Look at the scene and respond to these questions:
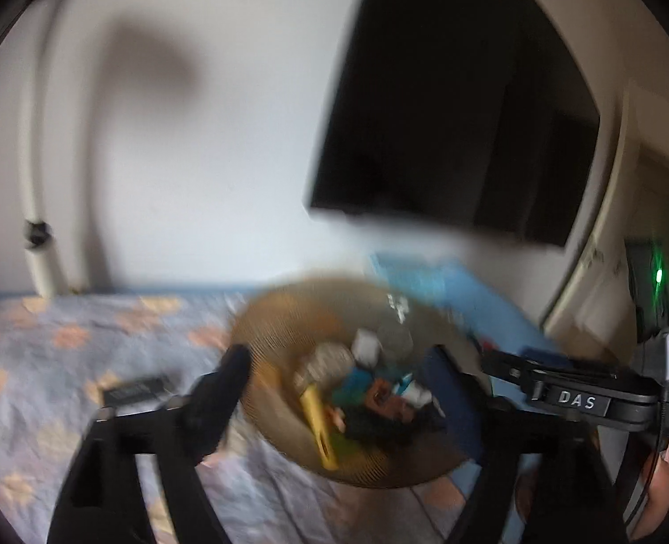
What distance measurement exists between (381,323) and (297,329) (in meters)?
0.11

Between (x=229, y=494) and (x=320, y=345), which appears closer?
(x=229, y=494)

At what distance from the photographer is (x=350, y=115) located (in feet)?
0.82

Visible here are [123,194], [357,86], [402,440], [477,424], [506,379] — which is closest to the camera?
[477,424]

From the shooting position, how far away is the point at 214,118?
0.28 metres

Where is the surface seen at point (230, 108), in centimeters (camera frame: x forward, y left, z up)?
(27.8, 13.0, 20.5)

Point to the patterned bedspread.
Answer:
(73, 333)

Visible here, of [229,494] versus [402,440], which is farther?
[402,440]

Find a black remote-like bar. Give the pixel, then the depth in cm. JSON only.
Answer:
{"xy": [137, 388], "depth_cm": 19.9}

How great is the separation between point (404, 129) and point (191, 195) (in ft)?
0.92

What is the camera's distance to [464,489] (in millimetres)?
188

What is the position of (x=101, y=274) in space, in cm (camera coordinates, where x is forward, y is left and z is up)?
(29.9, 35.1, -0.3)

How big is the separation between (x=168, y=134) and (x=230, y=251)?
193 millimetres

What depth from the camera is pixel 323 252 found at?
1.485 ft

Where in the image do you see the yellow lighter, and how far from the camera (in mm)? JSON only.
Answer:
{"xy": [319, 427], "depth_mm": 194}

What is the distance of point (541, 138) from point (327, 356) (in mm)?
569

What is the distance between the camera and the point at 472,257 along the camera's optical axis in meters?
0.65

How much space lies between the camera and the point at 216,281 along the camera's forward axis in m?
0.40

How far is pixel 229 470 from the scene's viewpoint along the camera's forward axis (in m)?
0.17

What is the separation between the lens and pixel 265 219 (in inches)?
15.03
